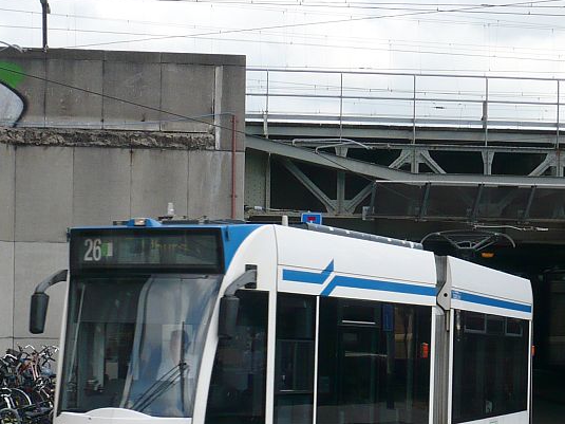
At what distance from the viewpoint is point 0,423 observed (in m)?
14.3

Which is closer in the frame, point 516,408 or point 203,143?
point 516,408

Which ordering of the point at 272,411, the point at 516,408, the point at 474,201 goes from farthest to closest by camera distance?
the point at 474,201 > the point at 516,408 > the point at 272,411

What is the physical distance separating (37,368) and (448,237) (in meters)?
12.2

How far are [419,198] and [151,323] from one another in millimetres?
15250

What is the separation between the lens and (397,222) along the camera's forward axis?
27.5m

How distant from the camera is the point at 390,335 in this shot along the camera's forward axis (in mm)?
13640

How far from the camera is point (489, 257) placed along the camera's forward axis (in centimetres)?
3856

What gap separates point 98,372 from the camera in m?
11.5

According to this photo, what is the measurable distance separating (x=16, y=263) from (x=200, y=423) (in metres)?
11.9

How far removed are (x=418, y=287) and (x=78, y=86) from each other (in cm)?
1151

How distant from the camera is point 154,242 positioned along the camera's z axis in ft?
38.6

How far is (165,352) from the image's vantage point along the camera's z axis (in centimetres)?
1130

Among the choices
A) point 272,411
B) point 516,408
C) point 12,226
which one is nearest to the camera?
point 272,411

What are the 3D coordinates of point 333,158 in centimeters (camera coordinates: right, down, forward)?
(100, -106, 2523)

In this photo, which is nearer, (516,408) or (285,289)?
(285,289)

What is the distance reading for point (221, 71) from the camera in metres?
24.2

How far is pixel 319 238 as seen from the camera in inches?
495

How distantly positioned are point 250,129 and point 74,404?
15.0m

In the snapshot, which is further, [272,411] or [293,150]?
[293,150]

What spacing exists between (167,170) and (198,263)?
11.8 metres

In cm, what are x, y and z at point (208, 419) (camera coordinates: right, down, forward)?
(-65, 180, 1104)

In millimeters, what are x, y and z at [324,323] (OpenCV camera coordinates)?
(415, 1090, 12493)
